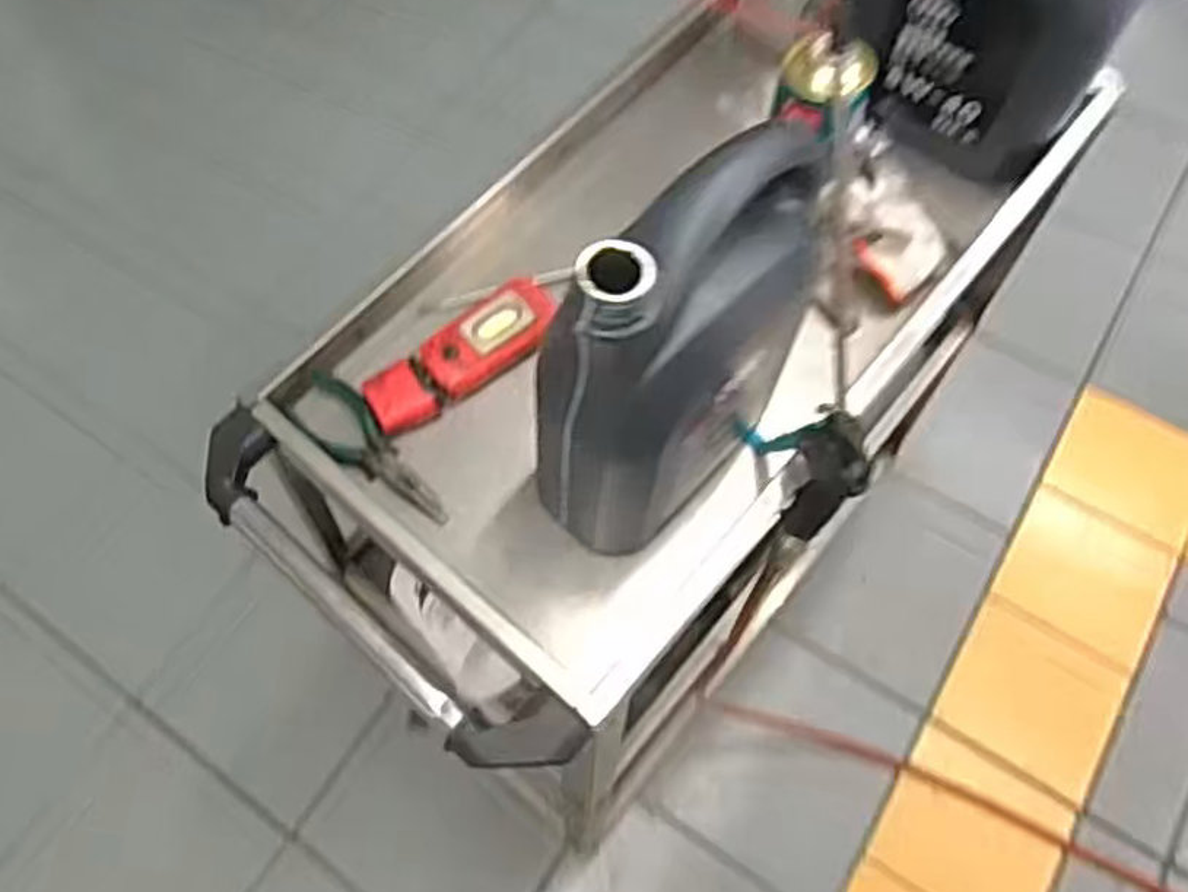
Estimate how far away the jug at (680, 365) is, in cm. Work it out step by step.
Edge pixels: (776, 120), (589, 550)
True size ≈ 29.5 cm
Apparent size = √((776 - 589)² + (550 - 120)²) = 469 px
Focal length ≈ 1000 px
Depth = focal length × true size / apparent size = 1000 × 29.5 / 469 = 62.9 cm
